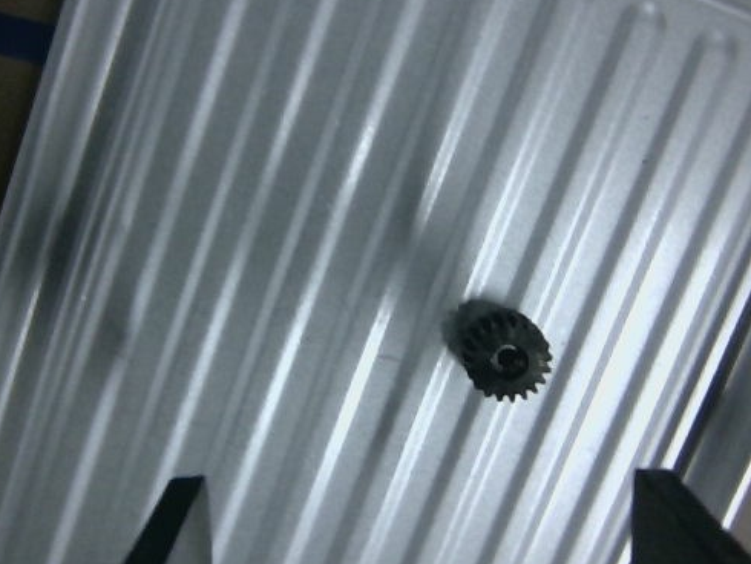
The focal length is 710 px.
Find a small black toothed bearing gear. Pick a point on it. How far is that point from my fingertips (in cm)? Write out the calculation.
Where the fingertips would meet: at (415, 491), depth ≈ 16.0 cm
Small black toothed bearing gear: at (505, 353), depth ≈ 18.2 cm
Forward = object depth − fingertip depth = 18.2 − 16.0 = 2.2 cm
Right of the fingertips ≈ 2.4 cm
Down from the fingertips ≈ -2.7 cm
Straight-line distance = √(forward² + right² + down²) = √(2.2² + 2.4² + (-2.7)²) = 4.2 cm
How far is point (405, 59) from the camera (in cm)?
17.7
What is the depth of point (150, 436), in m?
0.189
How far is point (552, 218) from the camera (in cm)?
18.6
